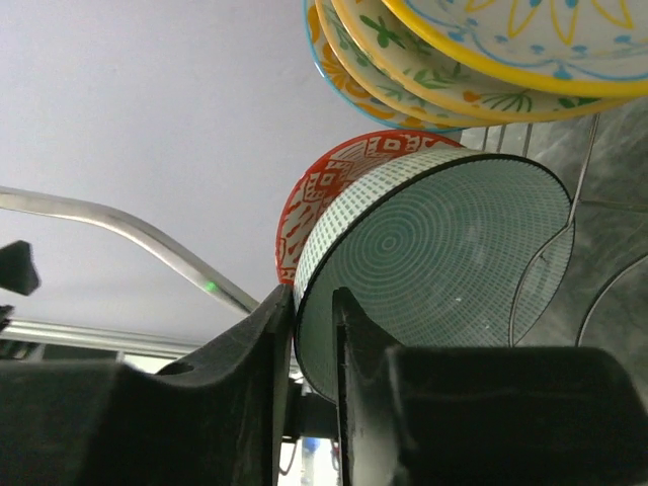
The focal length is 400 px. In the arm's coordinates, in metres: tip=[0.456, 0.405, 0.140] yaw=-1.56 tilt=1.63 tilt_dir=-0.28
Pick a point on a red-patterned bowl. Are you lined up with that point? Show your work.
Red-patterned bowl: at (322, 192)
Spot straight below the gripper: (624, 333)
Error right in the image ≈ 0.005 m, ignoring height (the point only appears left of the landing spot because of the viewpoint)
Error up in the image ≈ 0.064 m
Image right, in the arm's axes = (cos(yaw), sin(yaw)) = (cos(-1.56), sin(-1.56)) = (0.011, -1.000)
Image up, in the arm's axes = (-sin(yaw), cos(yaw)) = (1.000, 0.011)
Move = error right * image right + error up * image up = 0.005 * (0.011, -1.000) + 0.064 * (1.000, 0.011) = (0.064, -0.004) m
Goal = tip + move = (0.456, 0.405) + (0.064, -0.004) = (0.520, 0.401) m
Distance to move = sqrt(0.064^2 + (-0.004)^2) = 0.064 m
Lined up (within 0.02 m)? 0.064 >= 0.02, so no
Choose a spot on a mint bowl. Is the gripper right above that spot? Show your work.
Mint bowl: at (446, 273)
Spot straight below the gripper: (624, 333)
Error right in the image ≈ -0.009 m
Error up in the image ≈ 0.032 m
Image right, in the arm's axes = (cos(yaw), sin(yaw)) = (cos(-1.56), sin(-1.56)) = (0.011, -1.000)
Image up, in the arm's axes = (-sin(yaw), cos(yaw)) = (1.000, 0.011)
Move = error right * image right + error up * image up = -0.009 * (0.011, -1.000) + 0.032 * (1.000, 0.011) = (0.032, 0.009) m
Goal = tip + move = (0.456, 0.405) + (0.032, 0.009) = (0.488, 0.414) m
Distance to move = sqrt(0.032^2 + 0.009^2) = 0.033 m
Lined up (within 0.02 m)? 0.033 >= 0.02, so no
